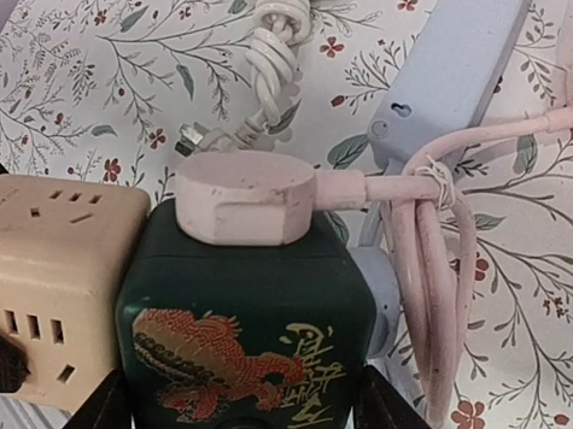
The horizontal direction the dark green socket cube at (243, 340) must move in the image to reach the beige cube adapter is left.
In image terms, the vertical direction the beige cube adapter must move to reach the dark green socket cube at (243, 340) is down.
